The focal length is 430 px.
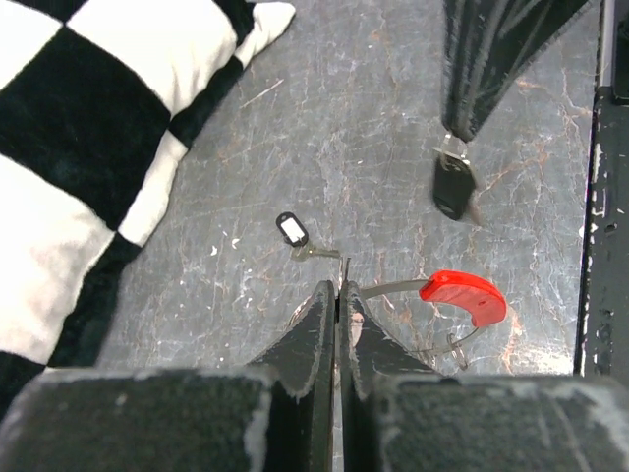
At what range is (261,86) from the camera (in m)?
0.572

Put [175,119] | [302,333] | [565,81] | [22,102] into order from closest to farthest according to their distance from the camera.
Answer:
1. [302,333]
2. [22,102]
3. [565,81]
4. [175,119]

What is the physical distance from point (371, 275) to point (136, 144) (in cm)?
28.5

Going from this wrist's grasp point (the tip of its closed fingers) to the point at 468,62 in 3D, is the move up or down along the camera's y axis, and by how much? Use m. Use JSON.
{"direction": "up", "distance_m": 0.079}

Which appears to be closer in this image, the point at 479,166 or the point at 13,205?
the point at 13,205

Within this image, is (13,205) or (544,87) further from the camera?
(544,87)

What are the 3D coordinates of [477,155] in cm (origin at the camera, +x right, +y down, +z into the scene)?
(16.7, -8.2, 42.5)

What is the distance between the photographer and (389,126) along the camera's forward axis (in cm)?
47.6

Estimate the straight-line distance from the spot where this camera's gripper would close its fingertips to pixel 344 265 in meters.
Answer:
0.260

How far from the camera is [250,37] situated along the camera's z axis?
587mm

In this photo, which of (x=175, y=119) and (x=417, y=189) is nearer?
(x=417, y=189)

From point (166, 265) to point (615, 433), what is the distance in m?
0.477

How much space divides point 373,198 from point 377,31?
0.877 feet

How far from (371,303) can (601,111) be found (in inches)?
11.99

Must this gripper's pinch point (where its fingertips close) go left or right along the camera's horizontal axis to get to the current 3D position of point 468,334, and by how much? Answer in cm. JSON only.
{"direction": "right", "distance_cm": 11.9}

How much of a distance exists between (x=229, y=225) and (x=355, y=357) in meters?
0.403

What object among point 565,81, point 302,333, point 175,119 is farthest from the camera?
point 175,119

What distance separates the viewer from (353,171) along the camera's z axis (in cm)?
46.0

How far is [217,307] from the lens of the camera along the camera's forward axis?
1.400 ft

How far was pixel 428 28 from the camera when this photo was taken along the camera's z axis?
0.540 m

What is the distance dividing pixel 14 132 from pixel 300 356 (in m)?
0.415

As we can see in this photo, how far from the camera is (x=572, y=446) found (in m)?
0.029

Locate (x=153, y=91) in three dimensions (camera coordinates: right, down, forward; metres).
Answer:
(-0.176, -0.158, 0.479)

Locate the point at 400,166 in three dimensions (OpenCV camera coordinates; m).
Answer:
(0.092, -0.073, 0.445)

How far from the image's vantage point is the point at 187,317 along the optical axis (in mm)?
431

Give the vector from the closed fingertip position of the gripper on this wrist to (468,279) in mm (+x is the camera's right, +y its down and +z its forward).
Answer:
(52, -2, 14)

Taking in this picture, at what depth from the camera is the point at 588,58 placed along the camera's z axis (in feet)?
1.456
